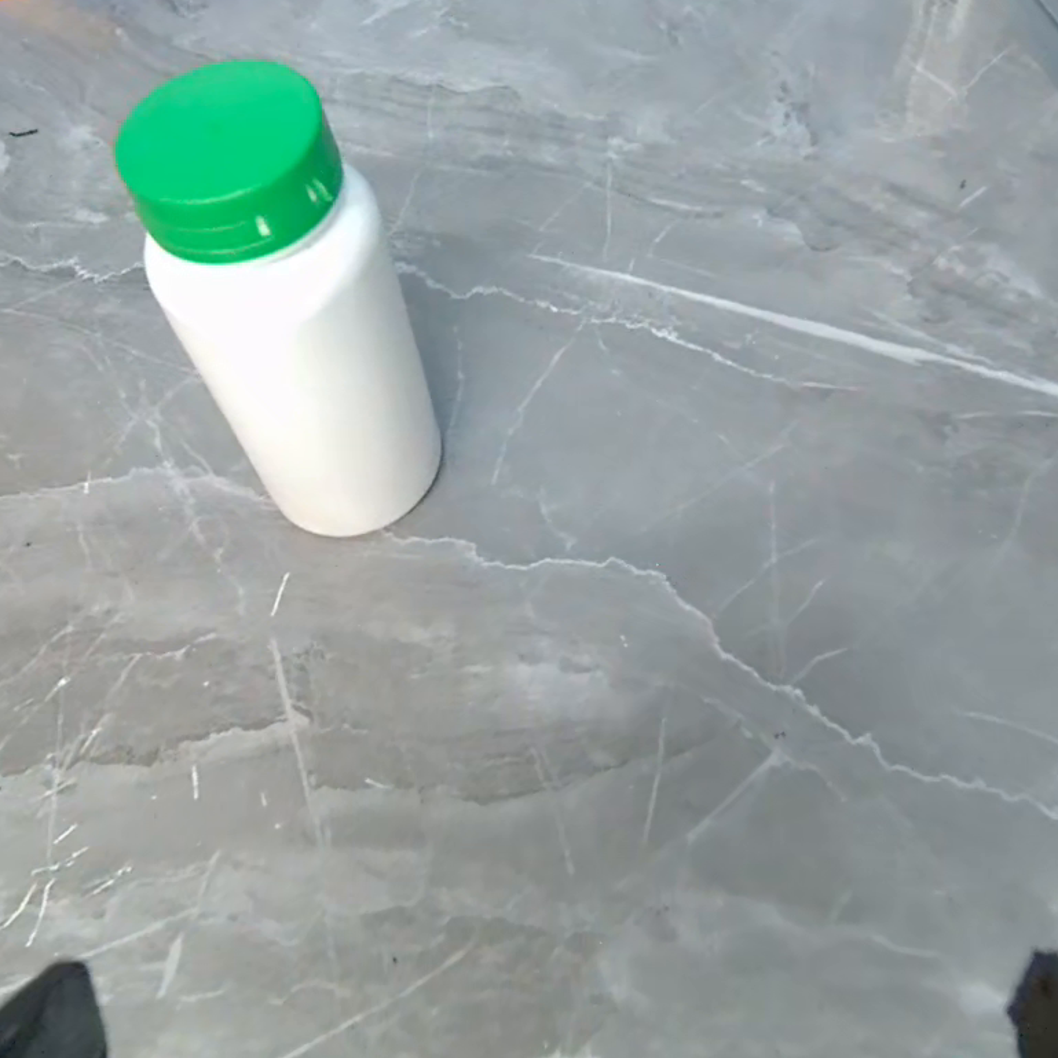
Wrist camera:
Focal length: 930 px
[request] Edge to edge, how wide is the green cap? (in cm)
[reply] Looks like 3.7 centimetres.
